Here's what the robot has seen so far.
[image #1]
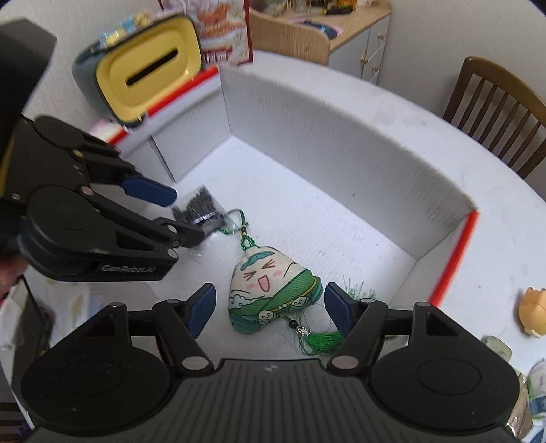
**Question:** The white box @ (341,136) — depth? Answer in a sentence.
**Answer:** The photo places the white box @ (341,136) at a depth of 18.7 cm.

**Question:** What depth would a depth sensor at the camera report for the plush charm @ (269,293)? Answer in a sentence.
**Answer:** The distance between the lens and the plush charm @ (269,293) is 17.9 cm.

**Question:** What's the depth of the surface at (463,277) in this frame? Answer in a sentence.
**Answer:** The surface at (463,277) appears at a camera distance of 20.7 cm.

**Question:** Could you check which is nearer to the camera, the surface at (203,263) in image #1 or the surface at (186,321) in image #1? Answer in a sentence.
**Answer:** Out of the surface at (203,263) in image #1 and the surface at (186,321) in image #1, closest to the camera is the surface at (186,321) in image #1.

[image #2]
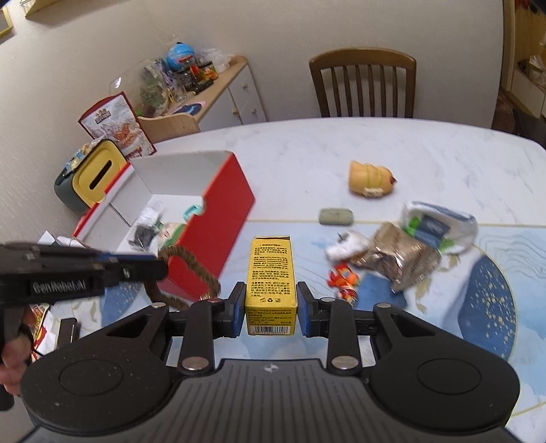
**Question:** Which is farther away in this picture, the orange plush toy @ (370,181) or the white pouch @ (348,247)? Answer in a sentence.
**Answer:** Checking the orange plush toy @ (370,181) against the white pouch @ (348,247), the farther from the camera turns out to be the orange plush toy.

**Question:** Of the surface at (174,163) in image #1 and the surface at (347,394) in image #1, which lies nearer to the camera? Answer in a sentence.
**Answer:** Depth-wise, of the surface at (174,163) in image #1 and the surface at (347,394) in image #1, the nearer is the surface at (347,394) in image #1.

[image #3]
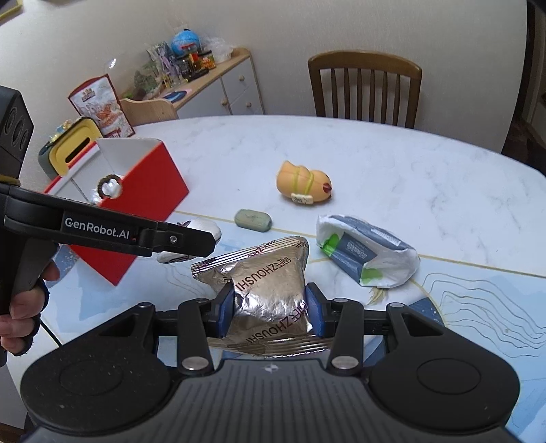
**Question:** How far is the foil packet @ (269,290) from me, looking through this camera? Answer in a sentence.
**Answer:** The camera is separated from the foil packet @ (269,290) by 11.8 cm.

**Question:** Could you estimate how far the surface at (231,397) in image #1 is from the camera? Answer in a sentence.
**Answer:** The distance from the camera to the surface at (231,397) in image #1 is 4.4 cm.

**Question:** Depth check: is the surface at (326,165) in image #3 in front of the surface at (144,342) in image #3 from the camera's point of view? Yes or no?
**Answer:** No.

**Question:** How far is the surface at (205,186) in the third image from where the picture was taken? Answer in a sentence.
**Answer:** The scene depth at the surface at (205,186) in the third image is 40.3 cm.

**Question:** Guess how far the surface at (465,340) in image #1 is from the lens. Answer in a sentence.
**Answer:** The surface at (465,340) in image #1 appears at a camera distance of 5.3 cm.

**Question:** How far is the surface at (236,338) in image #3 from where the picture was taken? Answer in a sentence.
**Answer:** The distance from the camera to the surface at (236,338) in image #3 is 11.3 cm.

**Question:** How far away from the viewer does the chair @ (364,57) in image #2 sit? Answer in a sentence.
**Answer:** The chair @ (364,57) in image #2 sits 77.1 cm from the camera.

